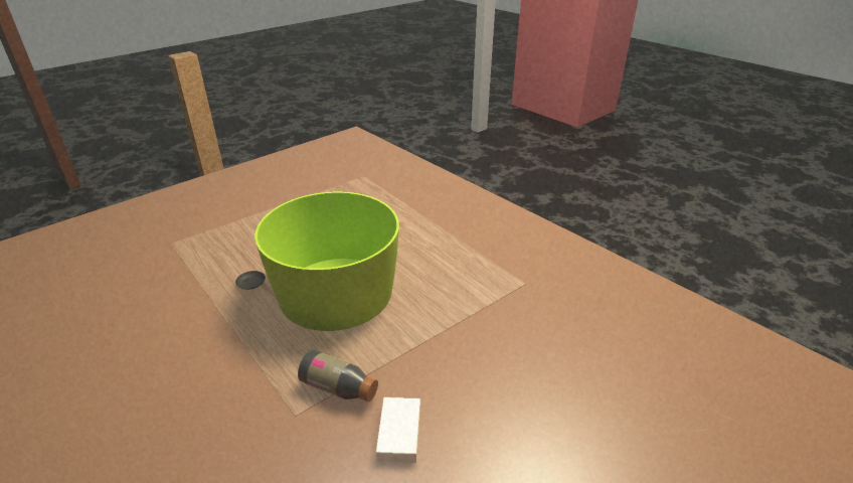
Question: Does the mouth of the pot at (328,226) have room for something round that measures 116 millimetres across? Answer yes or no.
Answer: yes

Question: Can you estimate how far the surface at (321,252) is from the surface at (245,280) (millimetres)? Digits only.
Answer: 139

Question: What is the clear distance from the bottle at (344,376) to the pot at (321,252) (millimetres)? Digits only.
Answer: 68

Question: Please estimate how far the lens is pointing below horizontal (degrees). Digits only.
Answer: 34

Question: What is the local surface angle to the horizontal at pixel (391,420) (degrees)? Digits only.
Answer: 0

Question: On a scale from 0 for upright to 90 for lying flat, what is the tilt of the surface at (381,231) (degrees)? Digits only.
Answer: 7

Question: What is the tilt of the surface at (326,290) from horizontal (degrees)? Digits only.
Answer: 84

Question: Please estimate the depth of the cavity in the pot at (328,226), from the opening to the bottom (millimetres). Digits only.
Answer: 130

